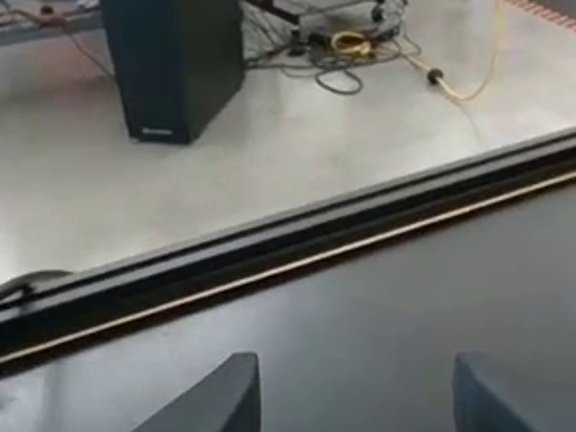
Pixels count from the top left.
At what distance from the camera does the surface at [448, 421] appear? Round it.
10in
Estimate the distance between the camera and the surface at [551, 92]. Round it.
97in
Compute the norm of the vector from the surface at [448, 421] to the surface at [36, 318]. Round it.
7in
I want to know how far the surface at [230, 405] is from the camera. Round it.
3in
